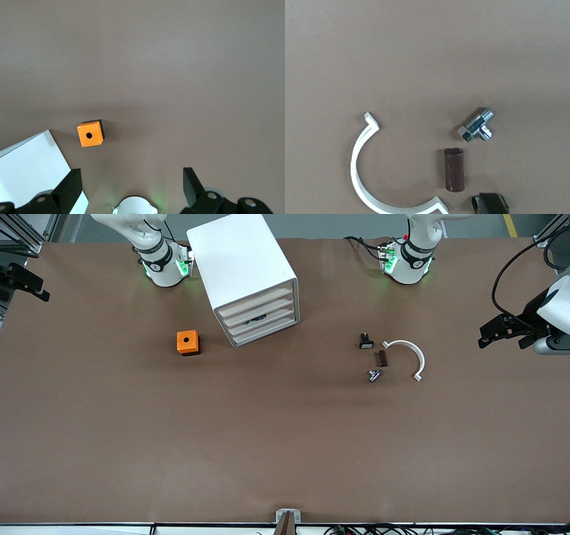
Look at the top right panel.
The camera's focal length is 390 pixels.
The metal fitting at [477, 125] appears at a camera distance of 60.7 centimetres.
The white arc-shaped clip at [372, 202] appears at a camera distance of 61.8 centimetres.
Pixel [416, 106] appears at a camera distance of 61.0 centimetres.
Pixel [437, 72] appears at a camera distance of 60.2 centimetres.
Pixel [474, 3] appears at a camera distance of 58.6 centimetres.
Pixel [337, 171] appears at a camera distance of 61.8 centimetres.
